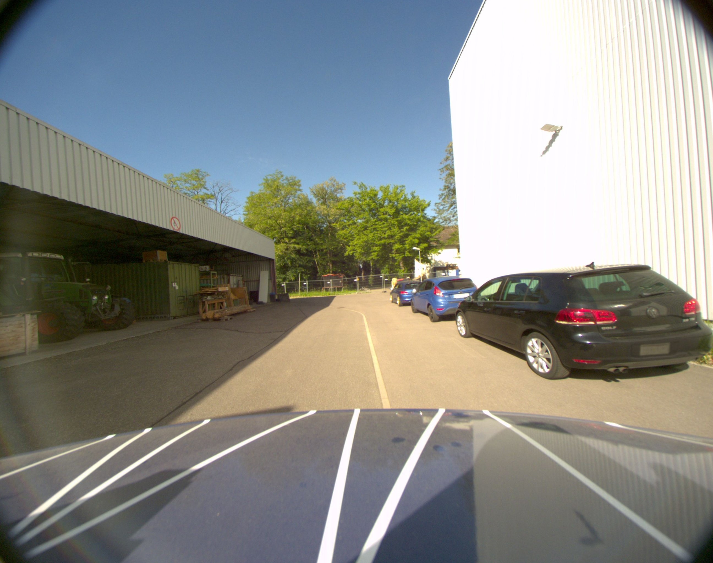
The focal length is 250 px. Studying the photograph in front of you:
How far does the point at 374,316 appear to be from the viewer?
11489mm

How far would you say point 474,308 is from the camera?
5.35m

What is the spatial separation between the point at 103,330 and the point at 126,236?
8379 mm

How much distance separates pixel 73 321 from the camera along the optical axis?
7721 millimetres

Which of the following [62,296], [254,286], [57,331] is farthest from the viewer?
[254,286]

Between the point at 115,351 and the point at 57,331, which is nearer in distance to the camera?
the point at 115,351

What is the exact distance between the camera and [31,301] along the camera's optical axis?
26.0ft

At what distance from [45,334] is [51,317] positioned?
669 mm

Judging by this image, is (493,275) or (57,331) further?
(493,275)

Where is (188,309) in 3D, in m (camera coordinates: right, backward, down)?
(-9.22, -13.65, 1.38)

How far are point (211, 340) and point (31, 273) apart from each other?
661cm

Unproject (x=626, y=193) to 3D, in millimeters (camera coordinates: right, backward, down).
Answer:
(6817, -6361, -2291)

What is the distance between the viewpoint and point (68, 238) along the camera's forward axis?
1378 cm

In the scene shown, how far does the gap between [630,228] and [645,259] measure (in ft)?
2.87

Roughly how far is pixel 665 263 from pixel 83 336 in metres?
17.6

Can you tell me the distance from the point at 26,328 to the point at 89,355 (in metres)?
1.38

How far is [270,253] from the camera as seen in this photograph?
2161 cm

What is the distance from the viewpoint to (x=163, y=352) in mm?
6562

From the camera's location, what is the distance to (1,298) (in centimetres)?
784

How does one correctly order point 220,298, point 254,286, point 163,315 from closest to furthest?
point 163,315
point 220,298
point 254,286

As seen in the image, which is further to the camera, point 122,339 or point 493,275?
point 493,275

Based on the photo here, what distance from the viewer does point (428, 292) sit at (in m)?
8.52

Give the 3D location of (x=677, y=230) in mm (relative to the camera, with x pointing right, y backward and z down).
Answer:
(6889, -5389, -1160)
